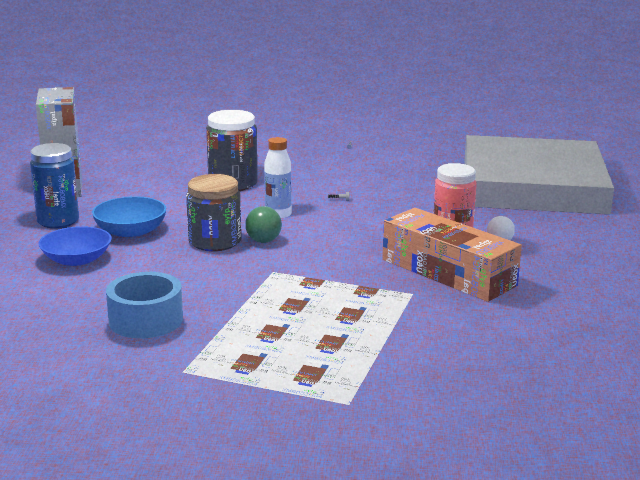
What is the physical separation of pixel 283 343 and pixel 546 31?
2016 millimetres

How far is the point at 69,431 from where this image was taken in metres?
1.096

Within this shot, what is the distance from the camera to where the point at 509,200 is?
1693mm

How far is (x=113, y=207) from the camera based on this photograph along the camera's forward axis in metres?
1.629

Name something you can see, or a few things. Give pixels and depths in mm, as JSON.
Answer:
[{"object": "bowl", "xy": [129, 214], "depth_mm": 1635}, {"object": "jar", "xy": [233, 146], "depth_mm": 1723}]

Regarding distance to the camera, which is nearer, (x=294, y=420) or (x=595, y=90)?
(x=294, y=420)

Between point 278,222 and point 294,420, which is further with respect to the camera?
point 278,222

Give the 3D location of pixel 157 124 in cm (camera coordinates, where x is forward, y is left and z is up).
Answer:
(212.2, 34.3, 24.4)

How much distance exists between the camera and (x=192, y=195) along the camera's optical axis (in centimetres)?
150.6

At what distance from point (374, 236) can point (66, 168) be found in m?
0.495

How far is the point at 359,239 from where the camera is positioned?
1.578 m

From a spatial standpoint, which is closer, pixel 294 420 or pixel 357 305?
pixel 294 420

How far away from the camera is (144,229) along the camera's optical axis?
1.554m

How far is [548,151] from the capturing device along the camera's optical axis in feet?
5.996

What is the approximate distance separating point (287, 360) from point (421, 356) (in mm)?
166

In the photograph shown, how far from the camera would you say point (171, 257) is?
4.956ft

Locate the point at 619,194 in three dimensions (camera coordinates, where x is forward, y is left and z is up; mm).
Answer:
(1766, -526, 80)

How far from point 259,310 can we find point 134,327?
0.569 feet
